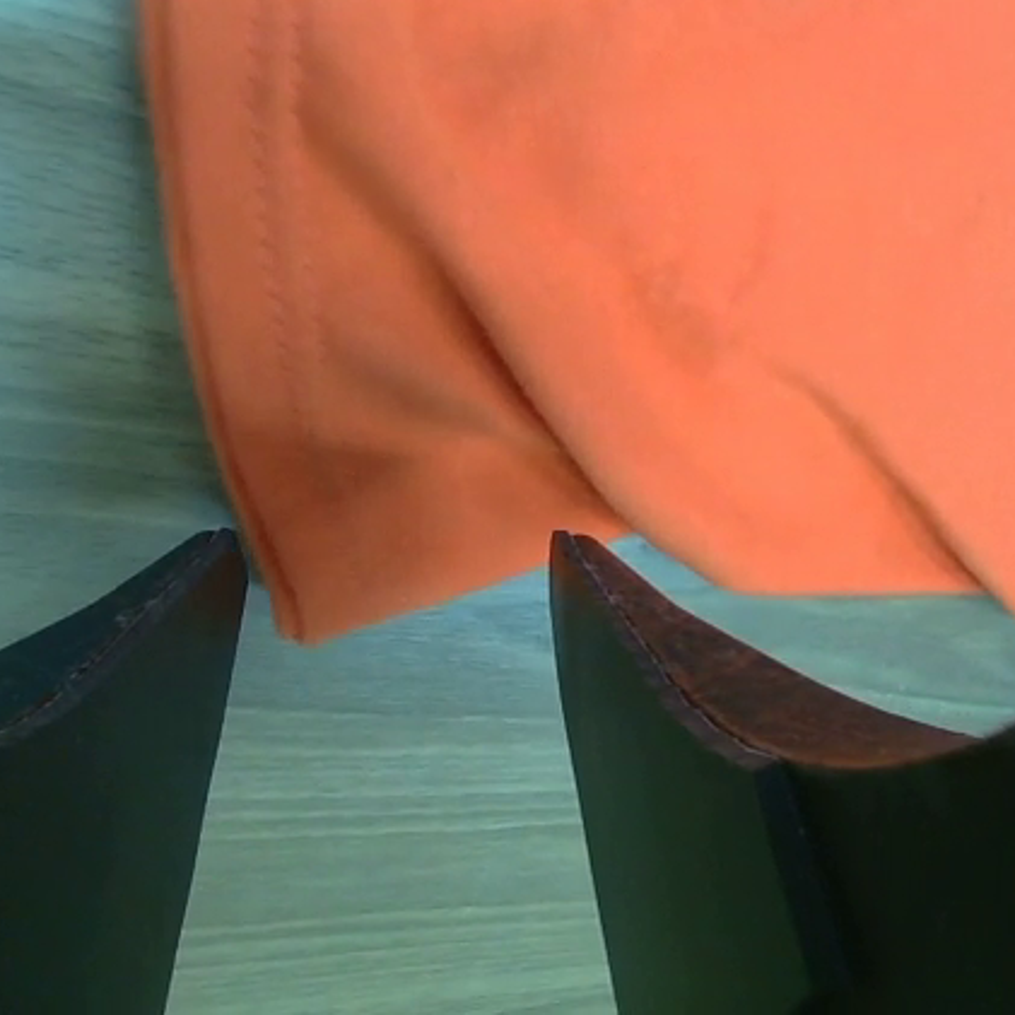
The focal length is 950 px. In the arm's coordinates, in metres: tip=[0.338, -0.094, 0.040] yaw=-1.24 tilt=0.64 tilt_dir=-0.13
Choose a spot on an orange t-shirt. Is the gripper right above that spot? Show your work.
Orange t-shirt: at (666, 220)
Going straight down, the gripper lands at: (354, 497)
Offset right in the image ~ 0.062 m
Offset up in the image ~ 0.048 m
Image right, in the arm's axes = (cos(yaw), sin(yaw)) = (cos(-1.24), sin(-1.24)) = (0.325, -0.946)
Image up, in the arm's axes = (-sin(yaw), cos(yaw)) = (0.946, 0.325)
Move = offset right * image right + offset up * image up = 0.062 * (0.325, -0.946) + 0.048 * (0.946, 0.325) = (0.066, -0.043) m
Goal = tip + move = (0.338, -0.094) + (0.066, -0.043) = (0.404, -0.137) m
Distance to move = sqrt(0.066**2 + (-0.043)**2) = 0.079 m
Lined up (within 0.02 m)? 0.079 >= 0.02, so no
